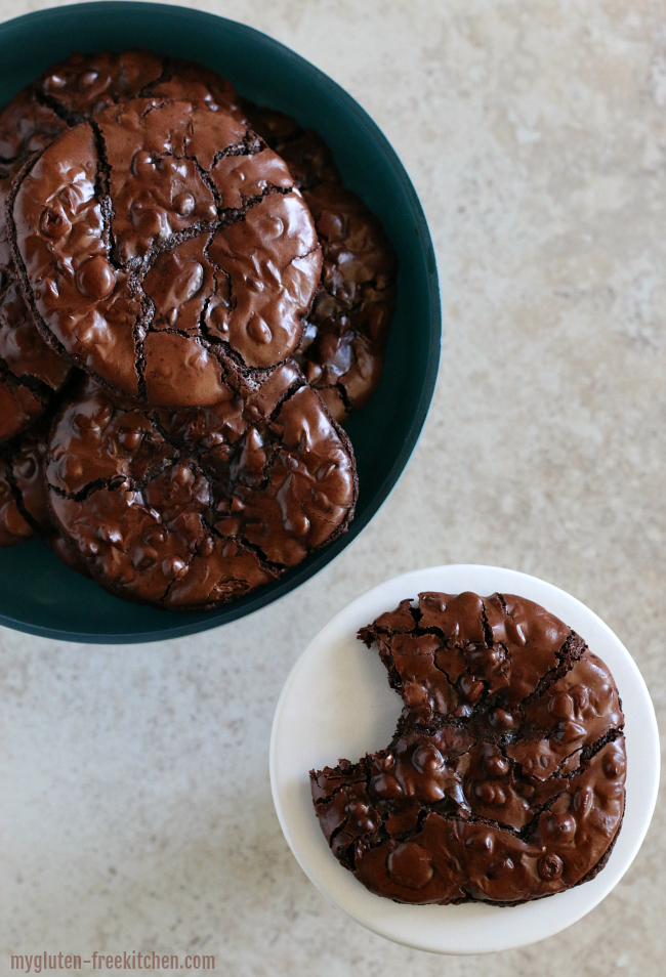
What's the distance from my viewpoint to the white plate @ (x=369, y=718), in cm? about 35.9 centimetres
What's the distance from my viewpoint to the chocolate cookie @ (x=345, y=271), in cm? about 36.2 centimetres
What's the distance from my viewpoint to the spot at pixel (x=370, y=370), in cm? about 36.9 centimetres
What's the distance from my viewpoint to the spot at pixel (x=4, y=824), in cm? about 41.1 centimetres
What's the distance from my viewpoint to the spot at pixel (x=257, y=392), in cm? about 33.7 centimetres
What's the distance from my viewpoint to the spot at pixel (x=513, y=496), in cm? about 42.3 centimetres
